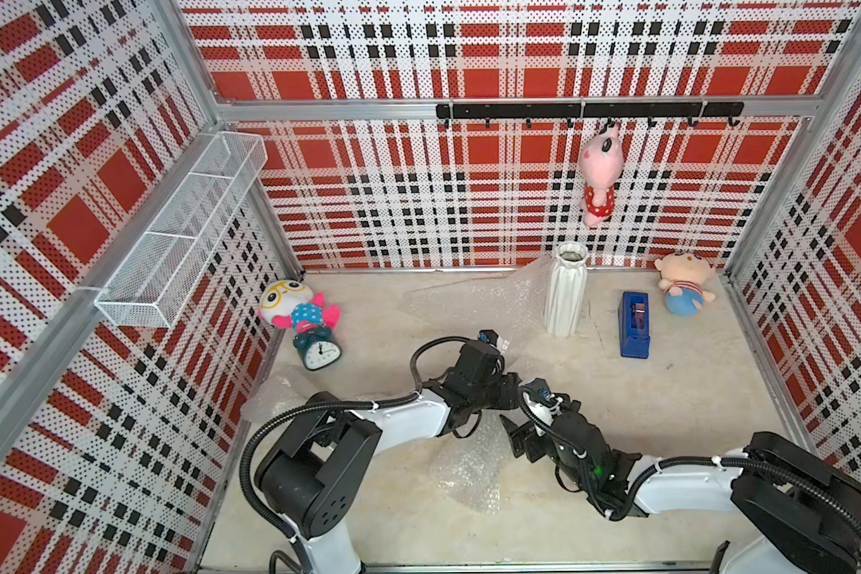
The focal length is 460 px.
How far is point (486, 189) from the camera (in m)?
1.096
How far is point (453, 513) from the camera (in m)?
0.847
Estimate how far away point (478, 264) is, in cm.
128.9
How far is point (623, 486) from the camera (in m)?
0.632
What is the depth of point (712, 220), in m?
1.162
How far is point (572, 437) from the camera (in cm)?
65.3
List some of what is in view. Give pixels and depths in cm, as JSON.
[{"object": "white pink owl plush", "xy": [287, 304], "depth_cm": 107.9}, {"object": "bubble wrap pile", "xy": [511, 305], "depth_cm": 110.1}, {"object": "teal alarm clock", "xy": [318, 348], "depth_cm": 101.7}, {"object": "plush doll blue pants", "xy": [685, 278], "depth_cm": 113.8}, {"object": "pink hanging plush toy", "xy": [600, 177], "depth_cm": 93.9}, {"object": "tall white ribbed vase", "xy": [565, 291], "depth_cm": 97.8}]
